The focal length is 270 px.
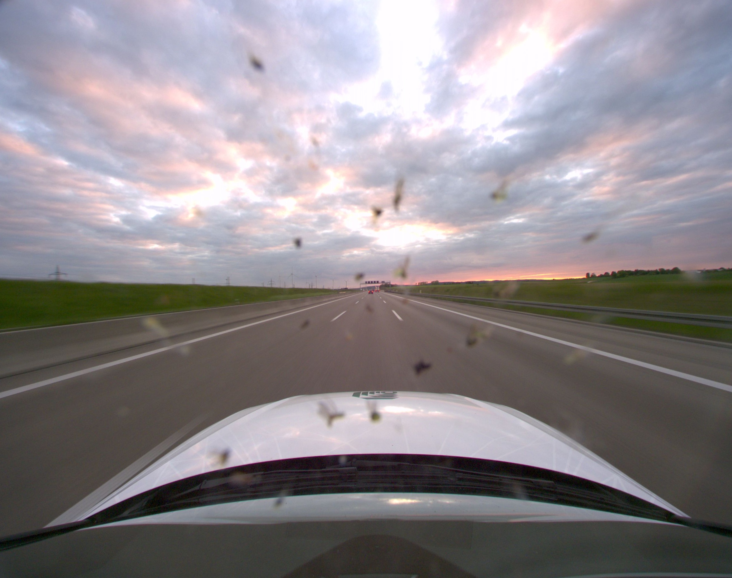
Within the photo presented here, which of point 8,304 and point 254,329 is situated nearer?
point 254,329

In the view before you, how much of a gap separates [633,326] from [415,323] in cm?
756

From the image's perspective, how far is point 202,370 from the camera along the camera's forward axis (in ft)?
17.2

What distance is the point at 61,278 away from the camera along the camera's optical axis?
30.0m

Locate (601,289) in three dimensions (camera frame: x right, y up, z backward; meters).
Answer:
(12.60, -0.11, -14.97)

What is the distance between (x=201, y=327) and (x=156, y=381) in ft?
22.5

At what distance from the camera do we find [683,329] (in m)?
8.28

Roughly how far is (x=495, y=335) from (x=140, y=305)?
40.8 metres

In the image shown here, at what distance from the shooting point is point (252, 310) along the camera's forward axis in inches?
623

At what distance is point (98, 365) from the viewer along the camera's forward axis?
19.0 feet

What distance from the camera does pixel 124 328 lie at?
25.3ft

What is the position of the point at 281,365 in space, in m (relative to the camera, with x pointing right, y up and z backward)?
(-1.80, -1.56, -5.51)

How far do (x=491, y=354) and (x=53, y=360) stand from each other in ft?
31.2

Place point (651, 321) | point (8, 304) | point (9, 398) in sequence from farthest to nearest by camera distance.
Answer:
point (8, 304)
point (651, 321)
point (9, 398)

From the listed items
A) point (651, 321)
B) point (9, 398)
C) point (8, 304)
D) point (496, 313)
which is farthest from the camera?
point (8, 304)

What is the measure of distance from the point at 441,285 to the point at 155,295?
151 ft

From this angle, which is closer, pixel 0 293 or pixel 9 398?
pixel 9 398

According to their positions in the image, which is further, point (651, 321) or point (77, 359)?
point (651, 321)

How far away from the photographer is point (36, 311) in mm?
23510

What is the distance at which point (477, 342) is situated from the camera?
7.52 m

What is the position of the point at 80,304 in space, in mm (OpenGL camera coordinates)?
(-29200, -1702, -27500)

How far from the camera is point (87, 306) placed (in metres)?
27.9

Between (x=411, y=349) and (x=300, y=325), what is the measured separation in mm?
6679
